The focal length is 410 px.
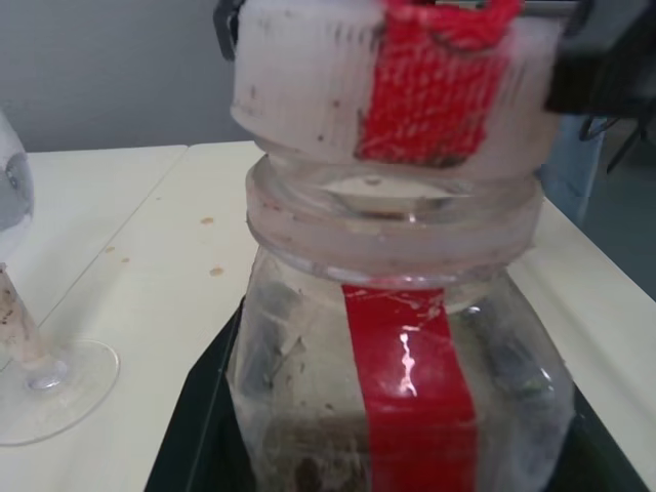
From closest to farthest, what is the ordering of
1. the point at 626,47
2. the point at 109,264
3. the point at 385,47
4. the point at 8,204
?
the point at 385,47
the point at 626,47
the point at 8,204
the point at 109,264

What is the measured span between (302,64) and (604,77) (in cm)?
6.9

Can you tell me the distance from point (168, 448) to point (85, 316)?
0.847 ft

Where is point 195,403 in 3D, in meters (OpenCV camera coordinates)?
(-0.021, 0.024, 0.063)

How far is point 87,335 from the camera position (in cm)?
25.6

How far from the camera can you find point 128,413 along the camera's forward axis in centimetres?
20.8

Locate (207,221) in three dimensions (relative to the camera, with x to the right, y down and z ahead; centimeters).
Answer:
(-11.1, -2.5, 37.5)

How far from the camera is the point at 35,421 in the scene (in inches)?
7.99

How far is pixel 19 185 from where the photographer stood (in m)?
0.164

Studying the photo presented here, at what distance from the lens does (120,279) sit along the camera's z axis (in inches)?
12.09

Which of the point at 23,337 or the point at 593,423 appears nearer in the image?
the point at 593,423

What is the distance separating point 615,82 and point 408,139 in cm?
6.4

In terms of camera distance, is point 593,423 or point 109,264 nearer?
point 593,423

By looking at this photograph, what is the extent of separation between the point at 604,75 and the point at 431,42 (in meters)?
0.057

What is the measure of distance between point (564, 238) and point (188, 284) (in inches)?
11.90

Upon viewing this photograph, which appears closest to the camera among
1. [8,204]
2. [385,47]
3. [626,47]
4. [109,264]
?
[385,47]

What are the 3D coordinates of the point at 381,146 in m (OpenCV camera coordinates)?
(0.008, -0.016, 0.060)

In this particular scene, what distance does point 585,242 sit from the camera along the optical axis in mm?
320

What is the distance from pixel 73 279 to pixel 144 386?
0.139 meters

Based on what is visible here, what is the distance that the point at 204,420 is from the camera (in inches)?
2.38

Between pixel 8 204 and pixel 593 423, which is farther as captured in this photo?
pixel 8 204

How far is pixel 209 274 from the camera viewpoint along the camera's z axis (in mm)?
307

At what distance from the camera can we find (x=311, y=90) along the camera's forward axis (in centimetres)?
6.4
